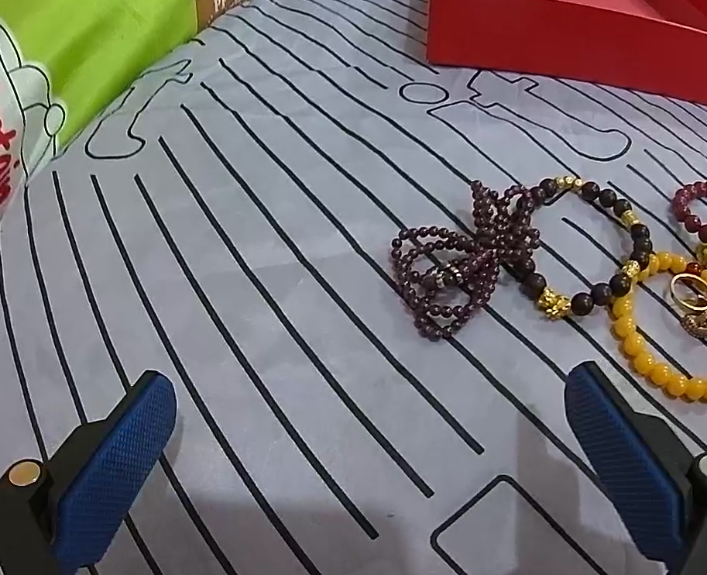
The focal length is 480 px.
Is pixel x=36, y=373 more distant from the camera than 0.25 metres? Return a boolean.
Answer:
False
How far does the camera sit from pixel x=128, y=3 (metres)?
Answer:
0.234 metres.
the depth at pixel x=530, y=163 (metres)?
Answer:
0.195 metres.
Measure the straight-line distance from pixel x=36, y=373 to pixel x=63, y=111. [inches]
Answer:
6.5 inches.
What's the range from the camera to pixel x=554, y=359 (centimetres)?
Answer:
14.3 centimetres.
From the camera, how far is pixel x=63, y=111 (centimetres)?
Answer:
22.3 centimetres.
